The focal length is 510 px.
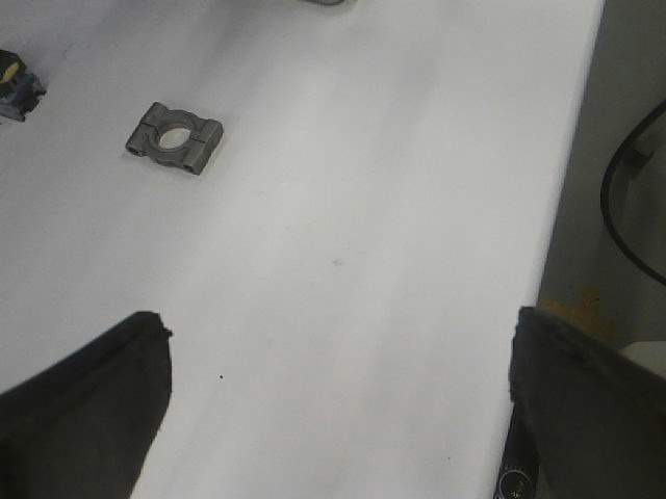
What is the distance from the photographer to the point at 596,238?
1101 millimetres

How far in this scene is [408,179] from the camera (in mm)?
324

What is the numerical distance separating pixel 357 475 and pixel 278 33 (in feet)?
1.002

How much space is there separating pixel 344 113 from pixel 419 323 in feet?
0.503

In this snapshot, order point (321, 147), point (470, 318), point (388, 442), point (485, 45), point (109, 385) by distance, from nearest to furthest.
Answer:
point (109, 385)
point (388, 442)
point (470, 318)
point (321, 147)
point (485, 45)

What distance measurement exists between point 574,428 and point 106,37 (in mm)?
412

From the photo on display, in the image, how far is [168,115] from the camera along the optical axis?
0.343 meters

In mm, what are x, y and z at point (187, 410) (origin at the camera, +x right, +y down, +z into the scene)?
(-76, 95, 267)

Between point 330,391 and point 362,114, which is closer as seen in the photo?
point 330,391

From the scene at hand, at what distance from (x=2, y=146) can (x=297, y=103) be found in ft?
0.663

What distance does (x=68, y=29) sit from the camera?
39.8cm

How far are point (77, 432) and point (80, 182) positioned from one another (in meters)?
0.294

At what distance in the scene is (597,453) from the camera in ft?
0.272

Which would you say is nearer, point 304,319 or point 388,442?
point 388,442

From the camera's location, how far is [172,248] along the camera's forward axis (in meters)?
0.309

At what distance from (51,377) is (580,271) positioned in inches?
44.77

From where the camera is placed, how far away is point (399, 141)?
337 millimetres

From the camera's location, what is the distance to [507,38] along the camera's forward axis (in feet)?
1.228

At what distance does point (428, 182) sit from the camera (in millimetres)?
322

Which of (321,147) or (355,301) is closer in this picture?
(355,301)

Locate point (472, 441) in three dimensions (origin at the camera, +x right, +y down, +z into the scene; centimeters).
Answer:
(6.9, 10.6, 25.4)

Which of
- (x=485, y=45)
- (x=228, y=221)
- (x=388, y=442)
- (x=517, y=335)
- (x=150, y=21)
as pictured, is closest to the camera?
(x=517, y=335)

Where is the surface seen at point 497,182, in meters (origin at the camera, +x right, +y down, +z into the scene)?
(0.103, -0.028, 0.320)
